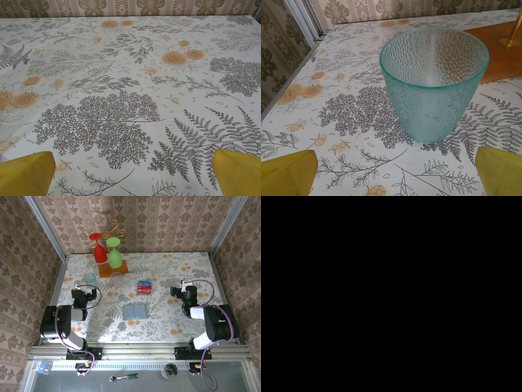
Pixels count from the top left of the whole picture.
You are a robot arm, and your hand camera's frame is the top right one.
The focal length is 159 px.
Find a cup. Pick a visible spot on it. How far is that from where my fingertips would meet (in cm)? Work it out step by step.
Where the fingertips would meet: pixel (395, 156), depth ≈ 9.4 cm
Cup: pixel (435, 82), depth ≈ 17.4 cm
Forward = object depth - fingertip depth = 17.4 - 9.4 = 8.0 cm
Right of the fingertips ≈ 4.4 cm
Down from the fingertips ≈ -5.2 cm
Distance = sqrt(forward^2 + right^2 + down^2) = sqrt(8.0^2 + 4.4^2 + (-5.2)^2) = 10.5 cm
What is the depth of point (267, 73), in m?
0.319
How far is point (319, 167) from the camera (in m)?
0.170
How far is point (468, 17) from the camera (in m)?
0.359
